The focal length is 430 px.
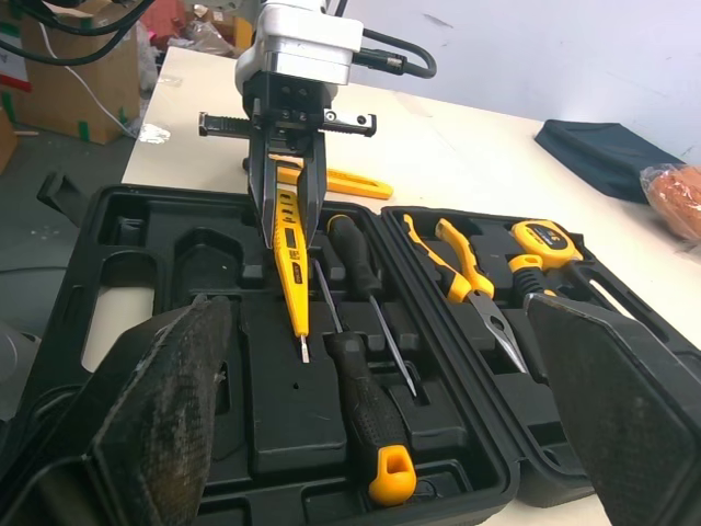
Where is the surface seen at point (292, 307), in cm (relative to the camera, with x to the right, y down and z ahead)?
(-3.1, 2.2, 22.5)

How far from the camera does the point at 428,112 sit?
0.735m

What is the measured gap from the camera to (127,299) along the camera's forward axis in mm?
239

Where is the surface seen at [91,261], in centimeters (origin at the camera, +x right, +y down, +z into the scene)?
(-13.6, -0.1, 22.3)

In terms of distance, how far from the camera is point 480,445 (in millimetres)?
193

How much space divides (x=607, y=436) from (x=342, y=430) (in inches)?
5.24

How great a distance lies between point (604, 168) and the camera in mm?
633

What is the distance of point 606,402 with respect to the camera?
70 millimetres

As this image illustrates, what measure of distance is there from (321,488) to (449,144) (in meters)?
0.541

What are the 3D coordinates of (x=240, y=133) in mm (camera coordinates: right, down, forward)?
(-67, -78, 257)

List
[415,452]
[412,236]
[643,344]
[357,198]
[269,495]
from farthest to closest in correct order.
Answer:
[357,198] → [412,236] → [415,452] → [269,495] → [643,344]

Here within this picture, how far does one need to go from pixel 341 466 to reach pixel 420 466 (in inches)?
1.48

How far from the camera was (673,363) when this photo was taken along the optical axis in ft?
0.204

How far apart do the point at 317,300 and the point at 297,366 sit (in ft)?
0.197

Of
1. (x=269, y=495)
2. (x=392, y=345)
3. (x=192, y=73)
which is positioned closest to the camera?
(x=269, y=495)

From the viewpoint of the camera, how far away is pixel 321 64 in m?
0.206

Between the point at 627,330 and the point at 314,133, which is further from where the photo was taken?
the point at 314,133

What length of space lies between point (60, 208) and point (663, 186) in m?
0.632

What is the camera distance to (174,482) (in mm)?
64

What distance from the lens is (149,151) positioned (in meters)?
0.383

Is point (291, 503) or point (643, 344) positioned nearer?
point (643, 344)

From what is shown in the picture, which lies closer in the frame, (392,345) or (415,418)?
(415,418)

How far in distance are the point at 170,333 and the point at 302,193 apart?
20.5 cm
